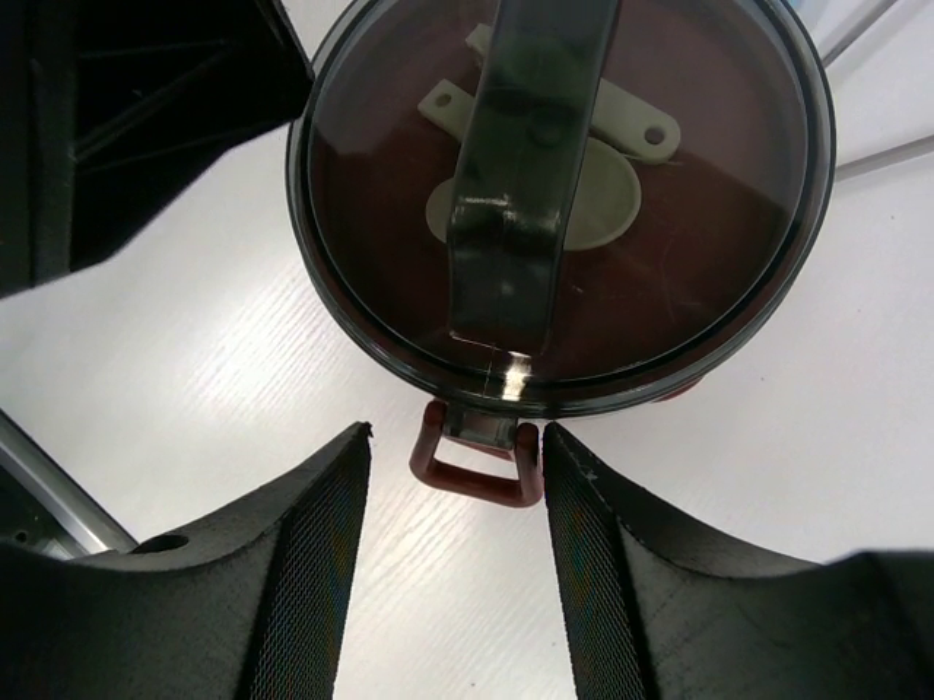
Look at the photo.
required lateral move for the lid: right
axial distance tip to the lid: 12 millimeters
